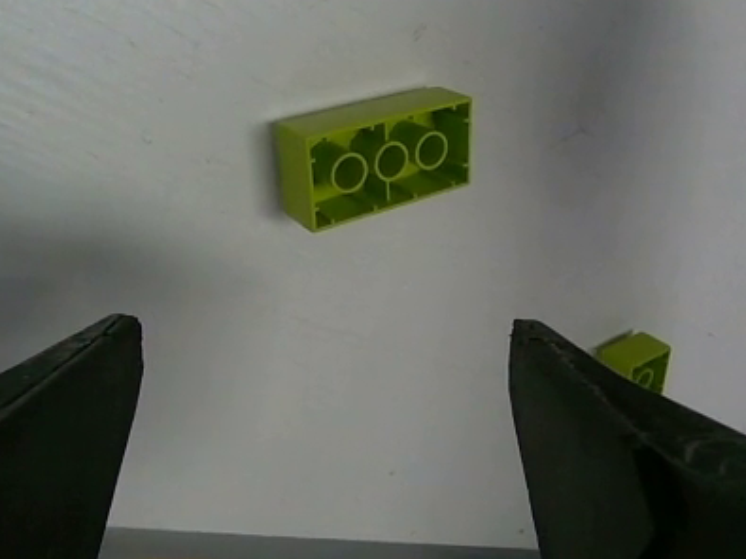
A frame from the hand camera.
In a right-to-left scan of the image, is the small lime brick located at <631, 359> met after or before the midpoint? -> Before.
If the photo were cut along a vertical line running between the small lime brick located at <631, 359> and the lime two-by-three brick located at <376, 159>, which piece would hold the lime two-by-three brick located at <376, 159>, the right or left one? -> Left.
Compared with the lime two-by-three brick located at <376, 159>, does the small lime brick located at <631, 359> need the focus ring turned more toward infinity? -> Yes.
